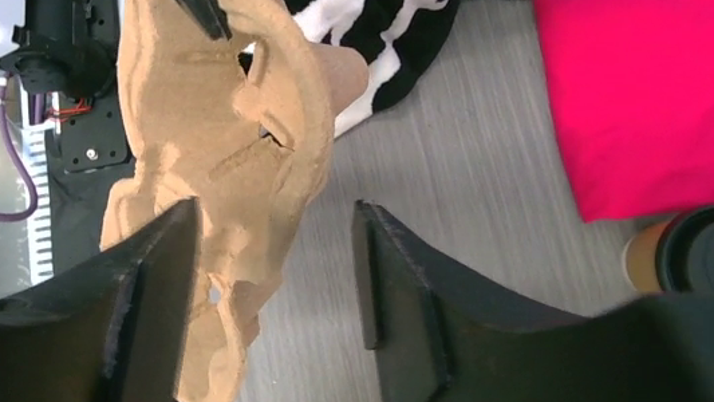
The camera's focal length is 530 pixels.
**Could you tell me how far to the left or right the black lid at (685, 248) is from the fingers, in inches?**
Right by 10 inches

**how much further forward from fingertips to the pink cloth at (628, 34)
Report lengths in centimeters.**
28 centimeters

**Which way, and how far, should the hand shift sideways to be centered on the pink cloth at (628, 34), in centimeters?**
Right by 29 centimeters

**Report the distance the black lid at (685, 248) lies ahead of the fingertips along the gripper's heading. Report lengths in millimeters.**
87 millimeters

